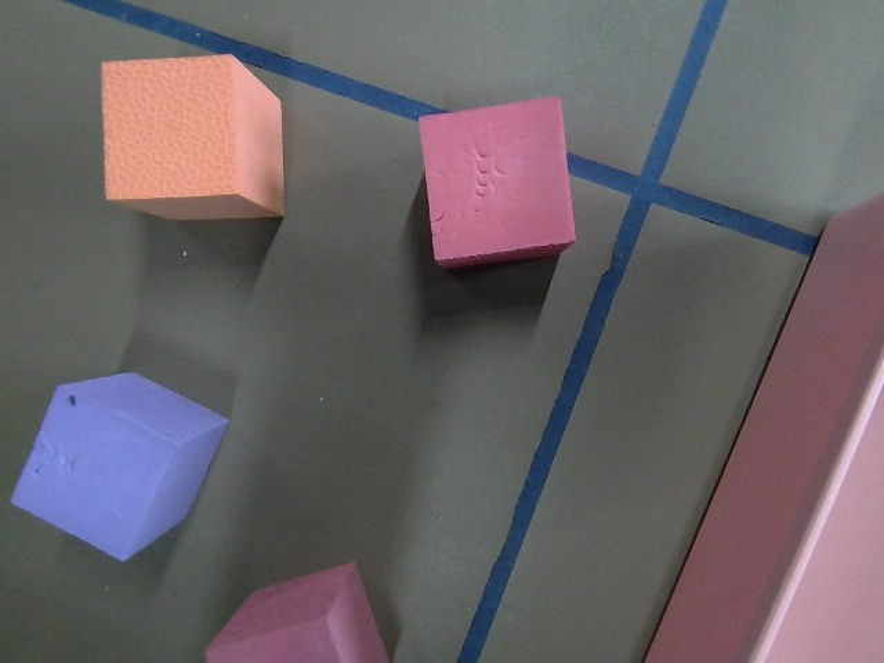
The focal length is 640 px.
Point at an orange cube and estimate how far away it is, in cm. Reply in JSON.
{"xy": [191, 123], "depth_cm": 27.5}
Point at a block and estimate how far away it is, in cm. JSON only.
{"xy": [125, 449], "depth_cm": 28.3}
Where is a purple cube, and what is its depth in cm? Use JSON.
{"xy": [314, 618], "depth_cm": 28.3}
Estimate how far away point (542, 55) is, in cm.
32.1
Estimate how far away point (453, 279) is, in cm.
32.7
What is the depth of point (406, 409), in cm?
33.2
